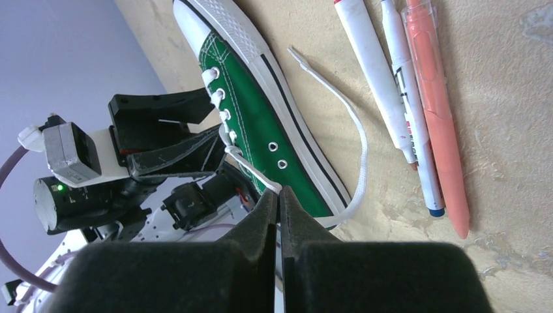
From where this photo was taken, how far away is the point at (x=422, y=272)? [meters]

0.032 m.

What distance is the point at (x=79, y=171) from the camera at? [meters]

0.241 m.

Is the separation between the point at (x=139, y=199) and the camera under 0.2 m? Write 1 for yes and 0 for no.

0

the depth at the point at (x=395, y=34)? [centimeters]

12.9 cm.

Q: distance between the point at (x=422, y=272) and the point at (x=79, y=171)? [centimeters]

28.3 cm.

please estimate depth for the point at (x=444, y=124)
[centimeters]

13.4 cm.

